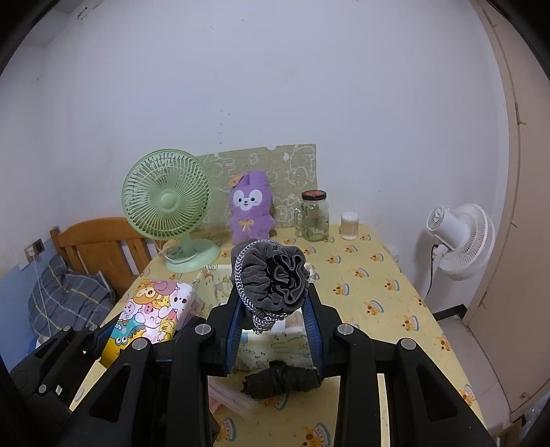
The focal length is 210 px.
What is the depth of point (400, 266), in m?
0.79
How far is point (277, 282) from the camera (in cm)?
9.9
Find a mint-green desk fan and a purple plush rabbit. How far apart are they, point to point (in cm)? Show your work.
Mint-green desk fan: at (167, 188), depth ≈ 40.8 cm
Purple plush rabbit: at (251, 197), depth ≈ 61.0 cm
Gap across the image ≈ 16.4 cm
Depth gap = 61.0 - 40.8 = 20.2 cm
Straight-line distance = √(gap across the image² + depth gap²) = √(16.4² + 20.2²) = 26.0 cm
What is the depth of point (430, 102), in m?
0.50
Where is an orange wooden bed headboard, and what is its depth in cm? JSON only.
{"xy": [96, 239], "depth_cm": 75.0}
